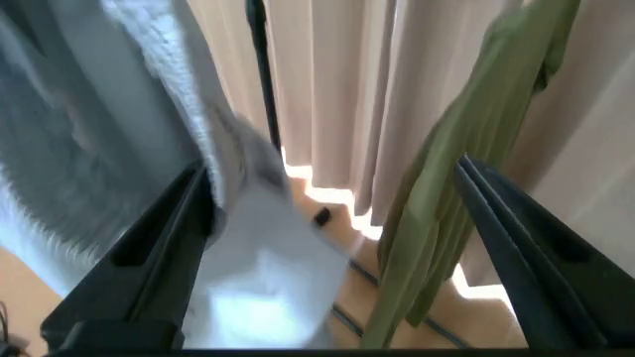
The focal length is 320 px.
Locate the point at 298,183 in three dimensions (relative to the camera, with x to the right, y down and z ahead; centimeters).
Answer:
(-7.0, 2.0, 127.7)

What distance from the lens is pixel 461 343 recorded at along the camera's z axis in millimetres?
898

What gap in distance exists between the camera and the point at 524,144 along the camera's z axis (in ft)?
2.04

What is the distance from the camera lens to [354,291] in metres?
1.01

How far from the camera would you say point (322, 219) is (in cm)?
116.1

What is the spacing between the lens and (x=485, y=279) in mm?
948

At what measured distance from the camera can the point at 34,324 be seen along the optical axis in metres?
1.04

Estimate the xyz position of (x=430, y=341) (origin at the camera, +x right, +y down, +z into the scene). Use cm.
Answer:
(32.6, 46.5, 90.6)

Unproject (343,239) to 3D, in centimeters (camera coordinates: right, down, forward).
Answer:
(9.6, 20.7, 109.8)

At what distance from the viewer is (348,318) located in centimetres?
96.0

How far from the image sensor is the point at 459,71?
60.8 cm

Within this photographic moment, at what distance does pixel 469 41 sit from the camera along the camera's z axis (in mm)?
559
